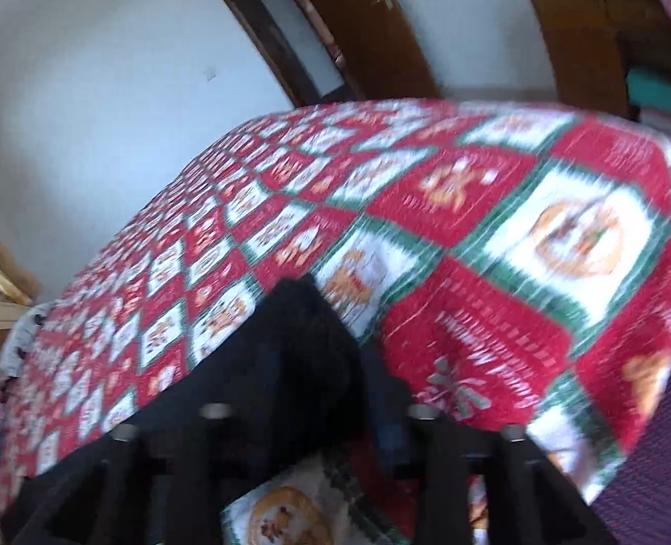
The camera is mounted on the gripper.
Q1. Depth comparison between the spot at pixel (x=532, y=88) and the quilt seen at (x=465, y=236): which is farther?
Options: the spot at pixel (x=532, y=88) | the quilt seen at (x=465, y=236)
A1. the spot at pixel (x=532, y=88)

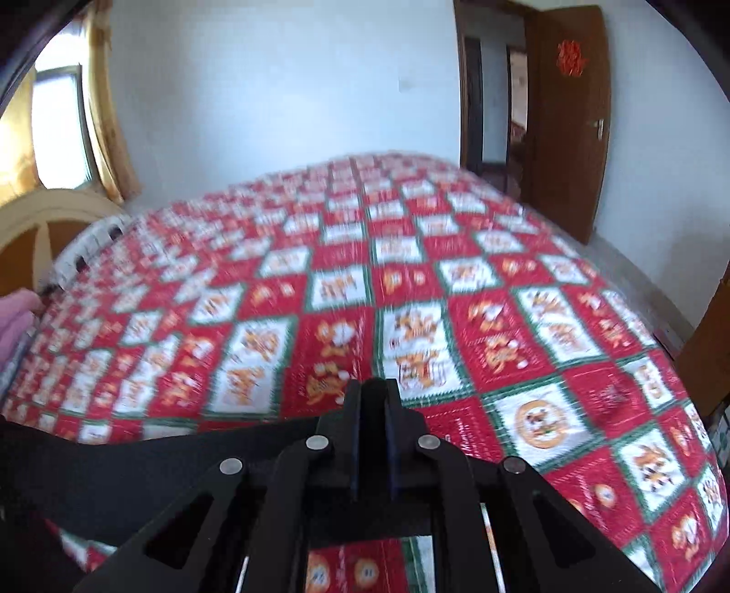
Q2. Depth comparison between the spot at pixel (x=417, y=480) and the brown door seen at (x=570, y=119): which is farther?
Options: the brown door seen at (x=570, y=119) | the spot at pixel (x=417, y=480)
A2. the brown door seen at (x=570, y=119)

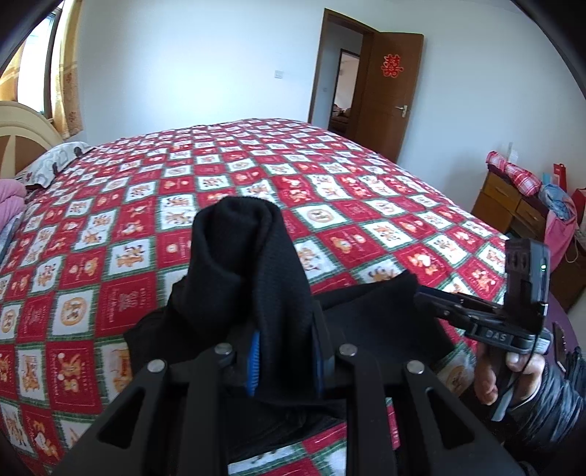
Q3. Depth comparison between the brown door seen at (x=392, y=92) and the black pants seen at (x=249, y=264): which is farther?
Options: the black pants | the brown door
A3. the brown door

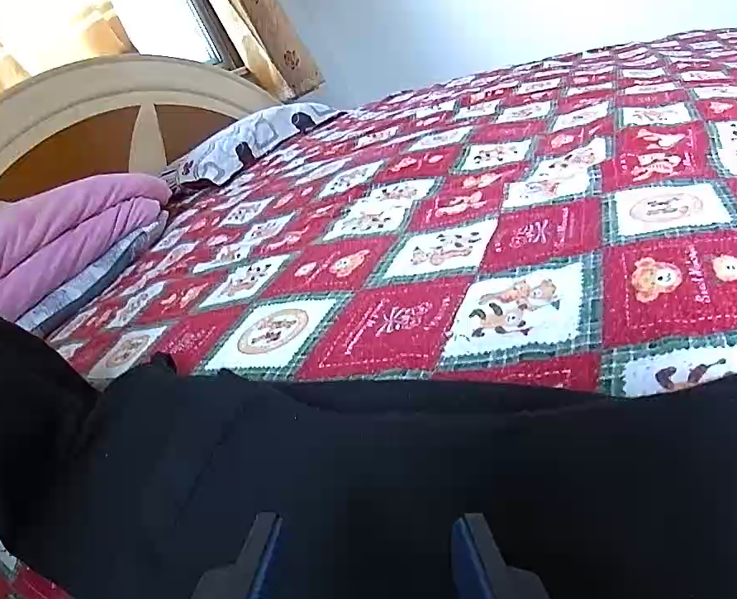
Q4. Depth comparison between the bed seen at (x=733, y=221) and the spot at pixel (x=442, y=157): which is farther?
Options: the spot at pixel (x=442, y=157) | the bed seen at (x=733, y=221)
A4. the spot at pixel (x=442, y=157)

